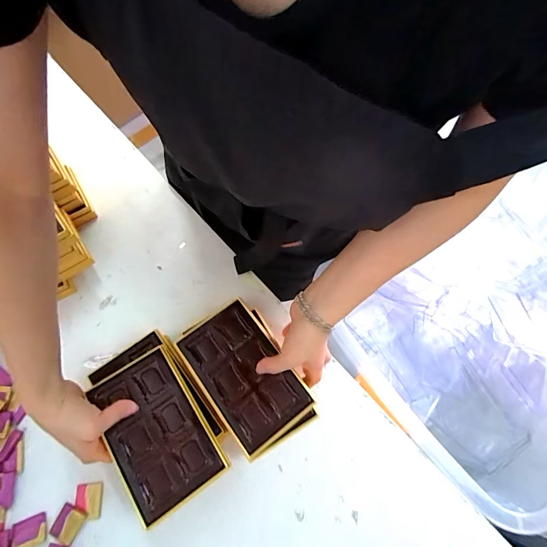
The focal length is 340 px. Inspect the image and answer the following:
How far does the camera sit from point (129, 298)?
54.4cm

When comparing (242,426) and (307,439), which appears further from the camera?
(307,439)

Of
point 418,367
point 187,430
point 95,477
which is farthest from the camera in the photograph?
point 418,367

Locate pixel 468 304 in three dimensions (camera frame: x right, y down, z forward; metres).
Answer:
(0.468, 0.076, 0.830)

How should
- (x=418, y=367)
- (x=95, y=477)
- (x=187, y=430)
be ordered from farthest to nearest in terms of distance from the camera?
(x=418, y=367) → (x=95, y=477) → (x=187, y=430)

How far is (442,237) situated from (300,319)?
170 mm

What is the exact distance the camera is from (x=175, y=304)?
542 mm

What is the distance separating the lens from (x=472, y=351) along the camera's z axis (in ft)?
2.612

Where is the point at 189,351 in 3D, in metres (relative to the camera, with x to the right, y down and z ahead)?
(-0.107, 0.099, 0.432)

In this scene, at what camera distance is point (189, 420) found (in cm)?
41.2

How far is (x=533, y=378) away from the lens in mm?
805

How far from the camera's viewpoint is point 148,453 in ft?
1.298

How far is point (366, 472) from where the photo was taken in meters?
0.482

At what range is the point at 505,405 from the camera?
0.756 m

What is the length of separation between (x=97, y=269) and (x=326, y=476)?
1.534 ft

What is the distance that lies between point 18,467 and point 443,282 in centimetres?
84.8

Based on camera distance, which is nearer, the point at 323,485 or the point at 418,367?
the point at 323,485

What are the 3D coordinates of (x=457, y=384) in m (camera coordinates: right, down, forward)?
(0.428, 0.259, 0.811)

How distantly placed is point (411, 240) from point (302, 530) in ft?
1.292

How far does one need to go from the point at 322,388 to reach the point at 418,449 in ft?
0.524

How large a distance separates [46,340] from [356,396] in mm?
410

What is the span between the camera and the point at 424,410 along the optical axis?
75.7 centimetres

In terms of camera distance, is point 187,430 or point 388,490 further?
point 388,490
